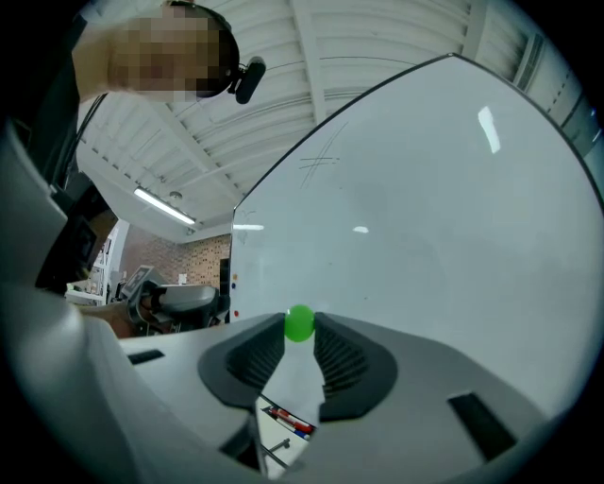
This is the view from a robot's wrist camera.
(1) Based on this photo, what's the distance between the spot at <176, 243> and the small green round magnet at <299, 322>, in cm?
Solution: around 495.2 centimetres
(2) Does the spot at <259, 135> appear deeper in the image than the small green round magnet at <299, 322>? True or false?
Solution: true
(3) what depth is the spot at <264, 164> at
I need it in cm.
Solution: around 190.1 centimetres
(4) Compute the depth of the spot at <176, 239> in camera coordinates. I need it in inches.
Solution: around 125.1 inches
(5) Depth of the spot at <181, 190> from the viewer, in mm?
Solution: around 2060 millimetres
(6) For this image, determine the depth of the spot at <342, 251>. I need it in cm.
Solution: around 28.2 centimetres
